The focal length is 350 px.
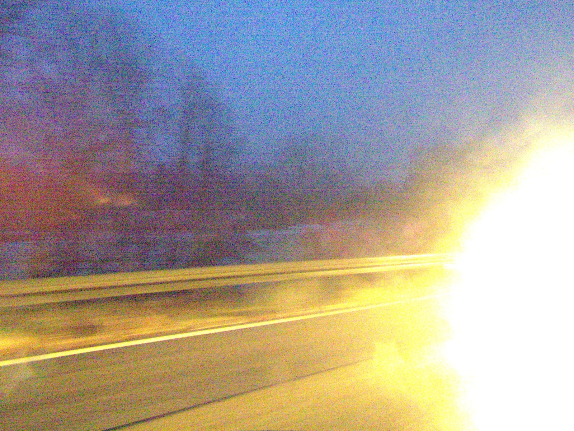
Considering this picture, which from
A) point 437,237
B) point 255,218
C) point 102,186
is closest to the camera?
point 437,237

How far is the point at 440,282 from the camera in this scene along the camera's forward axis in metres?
8.65

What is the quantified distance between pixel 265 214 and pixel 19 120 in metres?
19.0

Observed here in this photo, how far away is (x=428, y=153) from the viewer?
169 ft

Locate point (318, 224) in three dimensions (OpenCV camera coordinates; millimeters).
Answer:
(2846, 815, 32364)

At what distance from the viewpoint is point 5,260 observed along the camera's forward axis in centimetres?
1784

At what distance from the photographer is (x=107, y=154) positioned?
1923 centimetres

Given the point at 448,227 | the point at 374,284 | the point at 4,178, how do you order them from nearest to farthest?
the point at 374,284 < the point at 4,178 < the point at 448,227

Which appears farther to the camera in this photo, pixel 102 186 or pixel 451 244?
pixel 102 186

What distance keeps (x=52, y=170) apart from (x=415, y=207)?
75.2 ft

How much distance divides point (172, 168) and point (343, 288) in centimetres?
2481

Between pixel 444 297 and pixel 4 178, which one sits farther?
pixel 4 178

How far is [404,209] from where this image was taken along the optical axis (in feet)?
65.2

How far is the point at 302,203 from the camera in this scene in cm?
3217

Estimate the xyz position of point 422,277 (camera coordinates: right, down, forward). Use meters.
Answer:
(3.26, 1.44, 8.66)

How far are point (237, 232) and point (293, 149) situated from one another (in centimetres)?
1420

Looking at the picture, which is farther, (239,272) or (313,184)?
(313,184)

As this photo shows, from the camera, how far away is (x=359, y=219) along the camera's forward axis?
1926 inches

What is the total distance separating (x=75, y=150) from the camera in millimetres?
23166

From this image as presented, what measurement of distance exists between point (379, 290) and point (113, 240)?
18.1m

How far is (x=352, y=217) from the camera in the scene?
4947 cm

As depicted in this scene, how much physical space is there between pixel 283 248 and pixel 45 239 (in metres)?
24.7

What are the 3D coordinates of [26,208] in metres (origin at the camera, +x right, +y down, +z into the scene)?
(-13.64, -0.33, 17.86)
